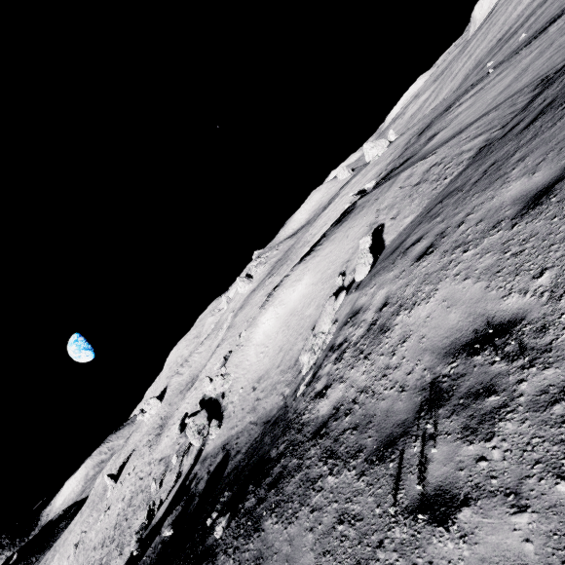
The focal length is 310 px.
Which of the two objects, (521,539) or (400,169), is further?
(400,169)

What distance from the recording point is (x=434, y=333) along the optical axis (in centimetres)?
455

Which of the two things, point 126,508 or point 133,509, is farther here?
point 126,508

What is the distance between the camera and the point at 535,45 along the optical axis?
15.2m

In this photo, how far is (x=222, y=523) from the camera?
20.2 feet

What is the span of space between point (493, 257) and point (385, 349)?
2.22 metres

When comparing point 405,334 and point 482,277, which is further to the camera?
point 405,334

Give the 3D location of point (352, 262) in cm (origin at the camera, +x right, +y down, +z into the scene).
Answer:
(272, -76, 1210)

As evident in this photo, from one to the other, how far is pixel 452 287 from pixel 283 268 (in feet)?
111

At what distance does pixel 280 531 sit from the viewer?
4.62 metres

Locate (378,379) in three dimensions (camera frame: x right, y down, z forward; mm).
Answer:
(1625, 1641, 5190)

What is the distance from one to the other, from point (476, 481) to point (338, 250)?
40.6 ft

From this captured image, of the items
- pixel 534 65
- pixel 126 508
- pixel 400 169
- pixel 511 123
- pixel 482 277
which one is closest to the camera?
pixel 482 277

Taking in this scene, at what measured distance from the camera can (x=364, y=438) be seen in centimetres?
446

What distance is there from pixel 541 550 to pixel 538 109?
917 cm

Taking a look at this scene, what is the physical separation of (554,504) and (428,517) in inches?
43.0

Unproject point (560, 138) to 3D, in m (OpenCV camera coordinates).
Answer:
(4.59, -2.36, 5.16)

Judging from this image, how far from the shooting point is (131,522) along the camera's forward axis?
28.5 m

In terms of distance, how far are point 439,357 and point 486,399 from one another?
1056 millimetres

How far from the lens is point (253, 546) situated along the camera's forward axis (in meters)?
4.93

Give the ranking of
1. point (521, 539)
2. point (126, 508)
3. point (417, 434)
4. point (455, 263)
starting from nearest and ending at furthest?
1. point (521, 539)
2. point (417, 434)
3. point (455, 263)
4. point (126, 508)

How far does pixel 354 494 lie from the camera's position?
151 inches

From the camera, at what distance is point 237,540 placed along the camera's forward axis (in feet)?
18.2
